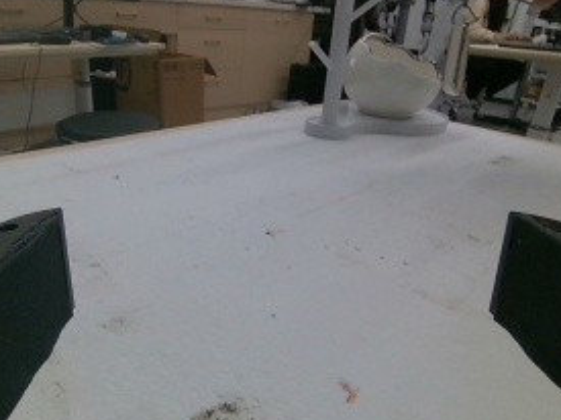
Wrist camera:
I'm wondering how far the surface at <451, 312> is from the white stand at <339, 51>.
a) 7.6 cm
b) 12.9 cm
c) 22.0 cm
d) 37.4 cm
d
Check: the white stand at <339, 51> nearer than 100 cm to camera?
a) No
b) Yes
b
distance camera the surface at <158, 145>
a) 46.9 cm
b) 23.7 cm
a
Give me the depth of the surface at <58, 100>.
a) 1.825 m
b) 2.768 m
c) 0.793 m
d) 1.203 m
a
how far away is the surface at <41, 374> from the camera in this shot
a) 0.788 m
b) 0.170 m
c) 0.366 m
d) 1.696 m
b
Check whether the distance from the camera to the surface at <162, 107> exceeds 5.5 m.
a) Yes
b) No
b
